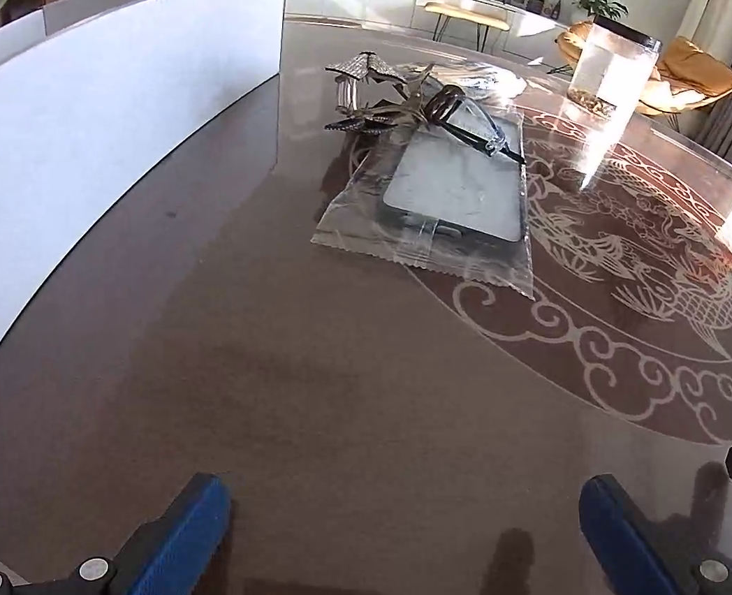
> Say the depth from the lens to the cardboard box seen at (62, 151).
0.149 m
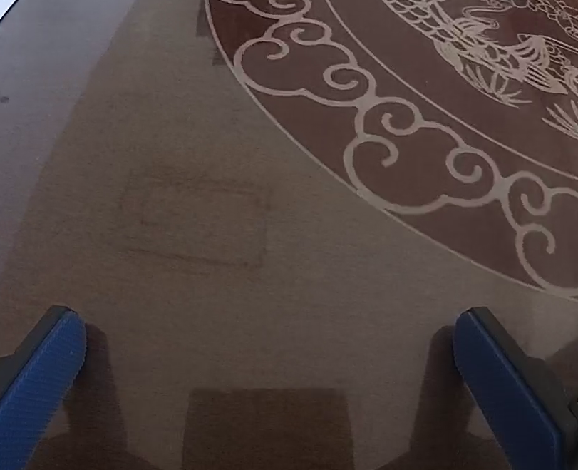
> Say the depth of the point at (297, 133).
0.145 m
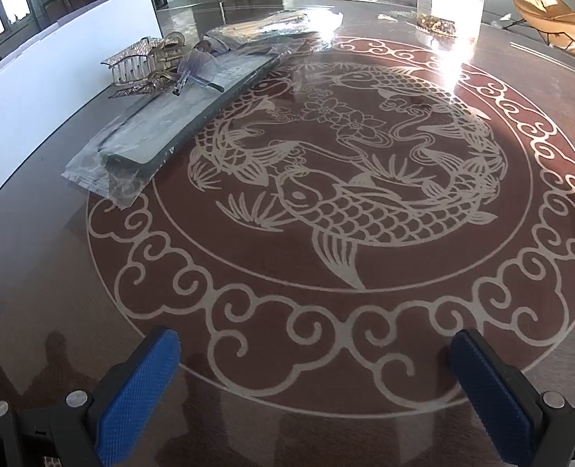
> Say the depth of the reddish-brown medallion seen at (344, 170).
0.171 m
